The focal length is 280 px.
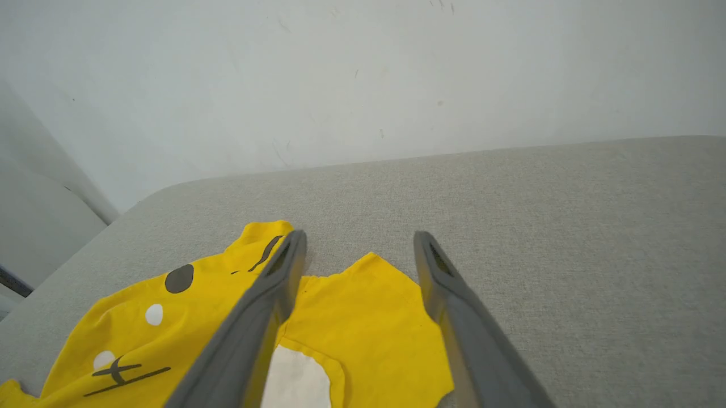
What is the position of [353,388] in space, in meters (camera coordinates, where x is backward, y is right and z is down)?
(-0.194, -0.006, 0.129)

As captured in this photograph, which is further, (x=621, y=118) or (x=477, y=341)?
(x=621, y=118)

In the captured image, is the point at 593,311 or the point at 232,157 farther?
the point at 232,157

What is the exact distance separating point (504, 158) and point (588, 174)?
4.08 inches

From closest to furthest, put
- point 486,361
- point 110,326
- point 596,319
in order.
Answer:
point 486,361 < point 596,319 < point 110,326

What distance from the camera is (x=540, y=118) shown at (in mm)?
535

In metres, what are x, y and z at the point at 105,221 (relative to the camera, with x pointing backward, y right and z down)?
(-1.033, -0.967, 0.071)

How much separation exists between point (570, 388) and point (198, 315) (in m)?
0.273

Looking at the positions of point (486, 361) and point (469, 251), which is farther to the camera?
point (469, 251)

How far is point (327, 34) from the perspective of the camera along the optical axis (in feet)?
1.679

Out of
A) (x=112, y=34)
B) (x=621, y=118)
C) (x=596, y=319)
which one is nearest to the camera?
(x=596, y=319)

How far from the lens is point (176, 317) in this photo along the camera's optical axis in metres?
0.229

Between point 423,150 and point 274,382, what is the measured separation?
52.3 cm

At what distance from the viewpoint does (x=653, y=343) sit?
177mm

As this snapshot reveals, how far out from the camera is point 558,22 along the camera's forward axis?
0.438 metres

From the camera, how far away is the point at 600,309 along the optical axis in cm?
20.2

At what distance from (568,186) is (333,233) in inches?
10.98

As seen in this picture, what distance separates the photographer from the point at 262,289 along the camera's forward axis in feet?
0.263

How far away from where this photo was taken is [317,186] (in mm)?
437

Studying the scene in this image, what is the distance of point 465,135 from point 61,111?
3.499ft

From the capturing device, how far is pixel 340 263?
0.931 feet

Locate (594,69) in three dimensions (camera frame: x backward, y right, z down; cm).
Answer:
(-46.8, 40.2, -23.0)

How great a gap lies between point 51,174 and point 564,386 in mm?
1428
